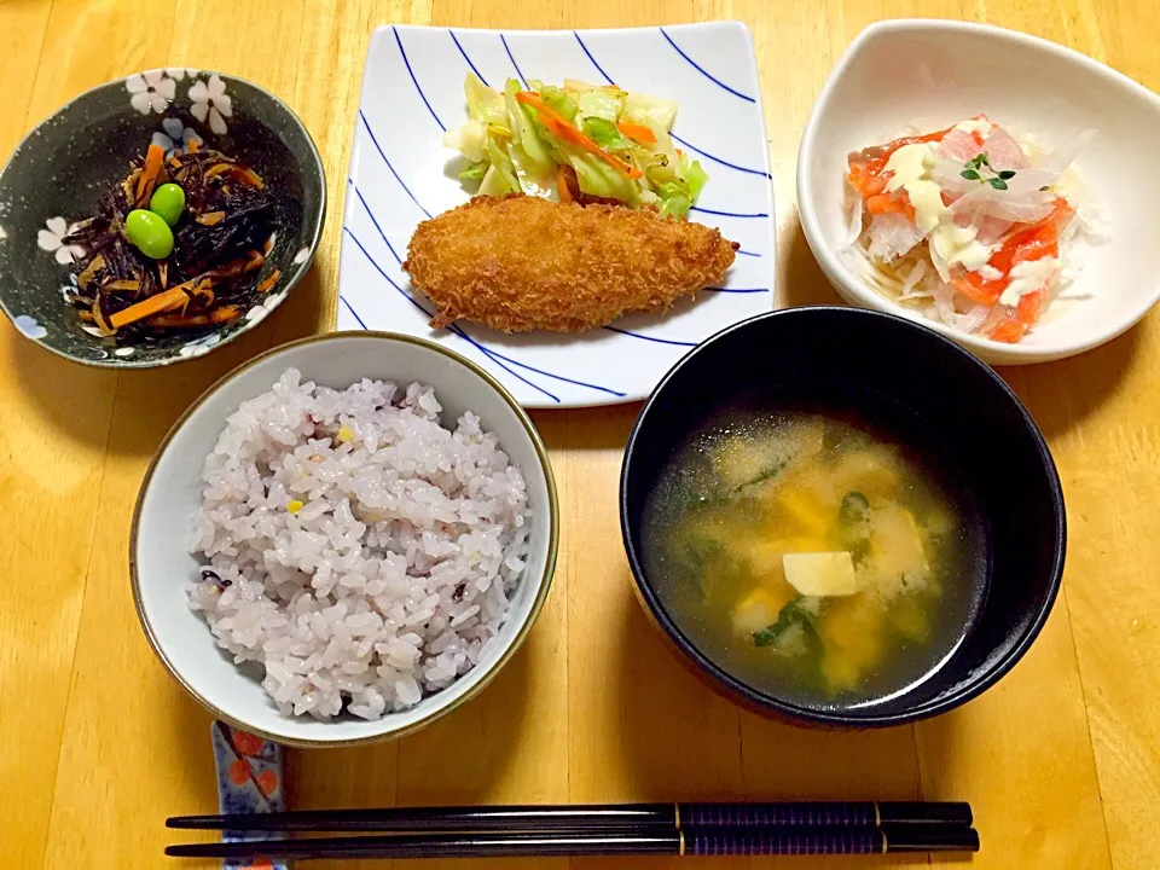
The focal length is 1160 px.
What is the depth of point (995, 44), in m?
0.385
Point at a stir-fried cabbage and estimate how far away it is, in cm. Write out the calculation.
Location: (574, 145)
Opposite edges: (448, 131), (707, 174)
Size in pixels = √((707 − 448)² + (174 − 131)²) = 263 px
Real size ≈ 9.0 cm
Distance from the camera = focal length × real size / size in pixels = 1160 × 9.0 / 263 = 39.7 cm
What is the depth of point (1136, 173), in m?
0.383
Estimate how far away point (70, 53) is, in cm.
42.2
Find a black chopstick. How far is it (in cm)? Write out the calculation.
Location: (613, 841)
Opposite edges: (166, 853), (975, 835)
Size in pixels = √((975 − 166)² + (853 − 835)²) = 809 px
Real size ≈ 21.7 cm
Distance from the camera = focal length × real size / size in pixels = 1160 × 21.7 / 809 = 31.1 cm
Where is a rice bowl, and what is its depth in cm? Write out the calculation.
Location: (344, 540)
Opposite edges: (160, 656), (529, 421)
Size in pixels = √((529 − 160)² + (656 − 421)²) = 437 px
Real size ≈ 12.0 cm
Distance from the camera = focal length × real size / size in pixels = 1160 × 12.0 / 437 = 31.9 cm
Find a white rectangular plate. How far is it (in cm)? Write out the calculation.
Location: (433, 189)
Opposite edges: (349, 192), (770, 189)
Size in pixels = √((770 − 349)² + (192 − 189)²) = 421 px
Real size ≈ 14.4 cm
Distance from the camera = focal length × real size / size in pixels = 1160 × 14.4 / 421 = 39.7 cm
